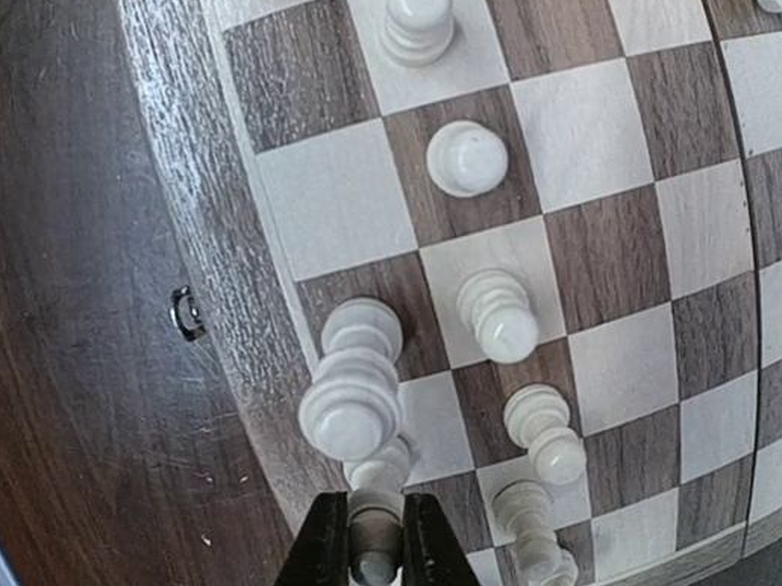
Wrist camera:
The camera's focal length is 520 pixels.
From the hand's current position, the checkered wooden board located at (x=634, y=229) is to the right.
Looking through the wrist camera, the vertical separation between the gripper's forward line and the checkered wooden board located at (x=634, y=229) is 45 mm up.
The checkered wooden board located at (x=634, y=229) lies ahead of the gripper tips, along the gripper axis, by 42 mm.
